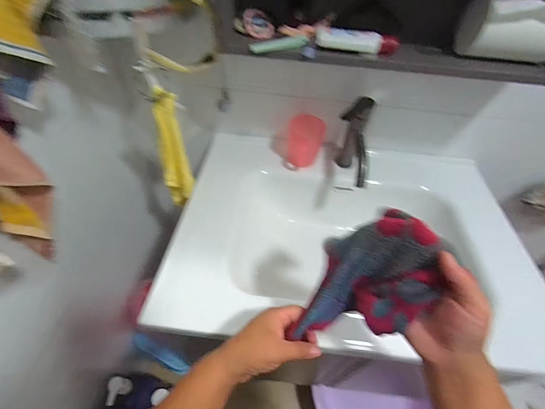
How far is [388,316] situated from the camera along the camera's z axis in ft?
0.989

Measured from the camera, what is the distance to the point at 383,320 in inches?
11.98

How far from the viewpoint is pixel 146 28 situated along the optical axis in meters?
0.441

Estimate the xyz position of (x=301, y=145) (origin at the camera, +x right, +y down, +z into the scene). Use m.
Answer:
(0.072, -0.149, 0.676)

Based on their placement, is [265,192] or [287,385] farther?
[287,385]

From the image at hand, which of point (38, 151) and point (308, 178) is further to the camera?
point (308, 178)

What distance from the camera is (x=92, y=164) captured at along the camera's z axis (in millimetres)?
614

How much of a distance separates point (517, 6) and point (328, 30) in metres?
0.277

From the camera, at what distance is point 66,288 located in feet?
1.870

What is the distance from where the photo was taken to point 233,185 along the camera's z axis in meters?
0.634

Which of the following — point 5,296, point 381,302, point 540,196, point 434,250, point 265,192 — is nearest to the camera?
point 434,250

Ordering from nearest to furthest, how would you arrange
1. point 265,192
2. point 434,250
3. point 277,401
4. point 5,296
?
point 434,250, point 5,296, point 265,192, point 277,401

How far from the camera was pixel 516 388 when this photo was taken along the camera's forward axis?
1190mm

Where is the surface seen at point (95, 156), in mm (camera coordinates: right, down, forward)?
(-405, -110, 621)

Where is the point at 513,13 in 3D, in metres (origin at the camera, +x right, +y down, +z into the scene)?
(0.361, -0.286, 0.403)

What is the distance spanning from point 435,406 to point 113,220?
768 millimetres

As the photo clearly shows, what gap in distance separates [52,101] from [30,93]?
0.338ft

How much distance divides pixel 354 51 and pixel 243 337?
485mm

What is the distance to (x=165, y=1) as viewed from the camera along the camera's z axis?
43.1cm

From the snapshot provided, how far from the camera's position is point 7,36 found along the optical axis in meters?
0.324

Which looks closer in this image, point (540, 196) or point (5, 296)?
point (5, 296)

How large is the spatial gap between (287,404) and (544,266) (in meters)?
1.176

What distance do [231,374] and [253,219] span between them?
0.368 m
